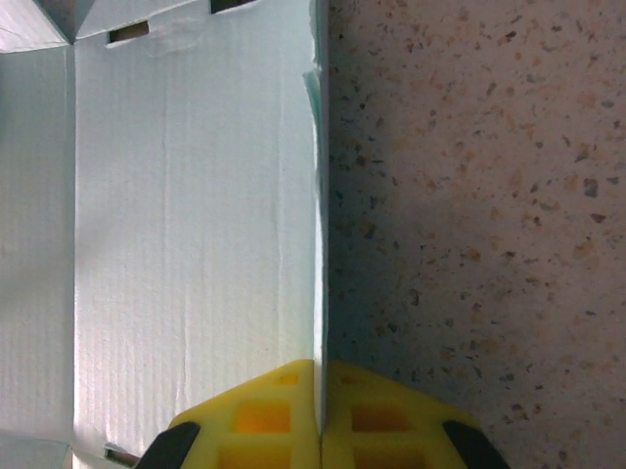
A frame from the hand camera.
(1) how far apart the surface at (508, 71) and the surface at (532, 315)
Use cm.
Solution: 6.4 centimeters.
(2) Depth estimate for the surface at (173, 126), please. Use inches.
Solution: 5.0 inches.
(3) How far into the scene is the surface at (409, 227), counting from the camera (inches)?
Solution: 4.2 inches.
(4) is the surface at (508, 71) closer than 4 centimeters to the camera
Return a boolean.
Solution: False
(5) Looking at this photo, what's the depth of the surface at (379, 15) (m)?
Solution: 0.110 meters.
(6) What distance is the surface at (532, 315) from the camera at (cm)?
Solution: 9.9 centimeters.
